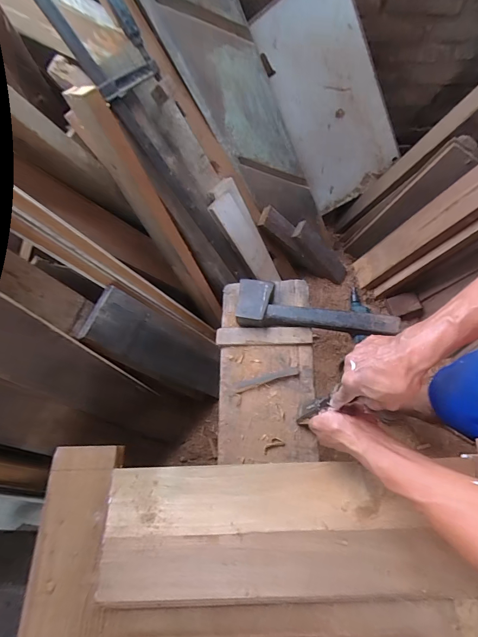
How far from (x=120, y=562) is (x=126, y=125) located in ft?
2.634

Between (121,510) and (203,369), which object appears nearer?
(121,510)

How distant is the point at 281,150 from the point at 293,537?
972 mm

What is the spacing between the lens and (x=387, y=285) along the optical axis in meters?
1.237

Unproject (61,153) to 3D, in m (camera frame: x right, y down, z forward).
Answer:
(-0.350, -0.329, 0.742)

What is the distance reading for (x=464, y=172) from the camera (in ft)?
3.361

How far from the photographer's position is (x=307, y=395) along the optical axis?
2.132ft

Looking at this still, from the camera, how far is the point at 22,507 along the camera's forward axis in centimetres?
70.4

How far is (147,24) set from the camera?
31.00 inches

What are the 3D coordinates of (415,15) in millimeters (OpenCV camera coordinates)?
(500, -847, 931)

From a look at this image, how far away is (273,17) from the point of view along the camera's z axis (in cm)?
85.9

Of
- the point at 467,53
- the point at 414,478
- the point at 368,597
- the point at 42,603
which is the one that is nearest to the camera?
the point at 414,478

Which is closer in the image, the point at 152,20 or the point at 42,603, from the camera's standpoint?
the point at 42,603

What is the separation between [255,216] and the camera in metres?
1.129

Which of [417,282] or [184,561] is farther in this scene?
[417,282]

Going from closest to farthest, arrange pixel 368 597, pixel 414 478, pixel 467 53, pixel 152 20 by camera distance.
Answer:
1. pixel 414 478
2. pixel 368 597
3. pixel 152 20
4. pixel 467 53

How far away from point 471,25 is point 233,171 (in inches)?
32.44

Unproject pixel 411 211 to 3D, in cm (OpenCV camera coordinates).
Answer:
(63.6, -38.7, 120.0)

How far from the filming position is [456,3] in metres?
0.918

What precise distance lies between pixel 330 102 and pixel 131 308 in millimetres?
857

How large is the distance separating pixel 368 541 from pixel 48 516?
0.504 meters

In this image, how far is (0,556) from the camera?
69.8cm

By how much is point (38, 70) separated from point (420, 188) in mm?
1107
